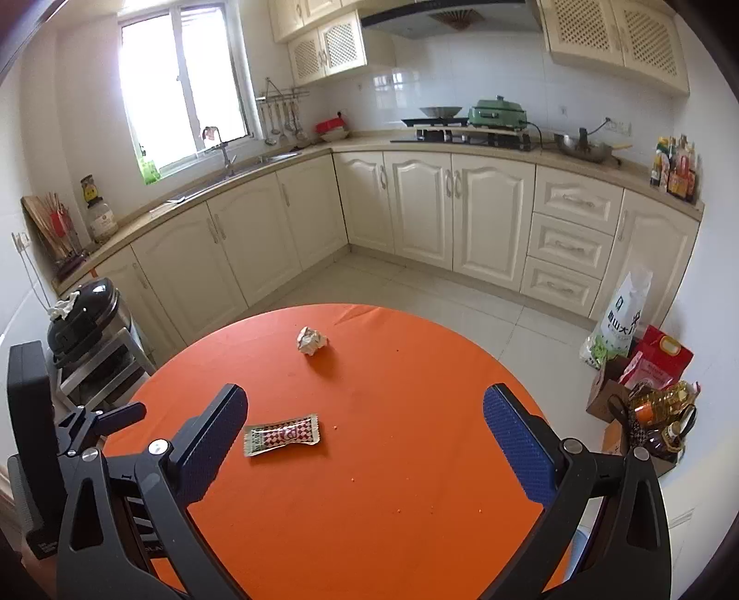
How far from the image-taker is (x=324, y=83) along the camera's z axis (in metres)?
1.815

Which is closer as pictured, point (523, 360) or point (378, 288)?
point (523, 360)

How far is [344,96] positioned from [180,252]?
1.757m

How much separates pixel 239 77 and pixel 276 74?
29.2 cm

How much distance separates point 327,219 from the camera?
1.793 metres

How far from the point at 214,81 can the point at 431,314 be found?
7.191 ft

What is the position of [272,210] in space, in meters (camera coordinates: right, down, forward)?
(-0.498, -0.518, 1.469)

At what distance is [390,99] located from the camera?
5.458ft

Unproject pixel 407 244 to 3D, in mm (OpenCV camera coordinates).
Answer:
(270, -354, 1666)

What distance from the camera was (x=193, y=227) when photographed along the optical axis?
1.160m

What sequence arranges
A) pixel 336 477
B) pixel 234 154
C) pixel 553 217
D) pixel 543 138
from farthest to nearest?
pixel 234 154
pixel 543 138
pixel 553 217
pixel 336 477

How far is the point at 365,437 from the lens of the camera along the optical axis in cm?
25.6

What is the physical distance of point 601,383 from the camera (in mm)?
759

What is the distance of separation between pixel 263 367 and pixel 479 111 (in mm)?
1345

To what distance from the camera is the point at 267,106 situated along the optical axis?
65.52 inches

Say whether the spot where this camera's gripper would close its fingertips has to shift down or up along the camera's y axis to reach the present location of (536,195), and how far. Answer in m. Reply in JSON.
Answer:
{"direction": "up", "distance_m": 0.497}

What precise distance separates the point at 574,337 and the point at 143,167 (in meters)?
2.605

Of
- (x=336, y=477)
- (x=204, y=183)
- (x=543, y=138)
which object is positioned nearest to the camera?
(x=336, y=477)

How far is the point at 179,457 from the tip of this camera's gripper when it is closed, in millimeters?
87

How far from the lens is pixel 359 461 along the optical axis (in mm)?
237

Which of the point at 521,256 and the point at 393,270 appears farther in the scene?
the point at 393,270

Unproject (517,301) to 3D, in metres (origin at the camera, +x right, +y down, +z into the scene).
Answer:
(0.832, -0.011, 1.371)

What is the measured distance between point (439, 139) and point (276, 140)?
1.249 m

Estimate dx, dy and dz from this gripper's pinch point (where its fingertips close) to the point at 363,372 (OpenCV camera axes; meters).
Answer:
(0.001, 0.043, 0.194)

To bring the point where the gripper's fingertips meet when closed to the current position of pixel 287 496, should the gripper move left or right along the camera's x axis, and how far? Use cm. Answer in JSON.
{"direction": "left", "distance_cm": 7.0}

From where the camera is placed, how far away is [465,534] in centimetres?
16.3

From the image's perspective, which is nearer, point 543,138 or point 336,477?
point 336,477
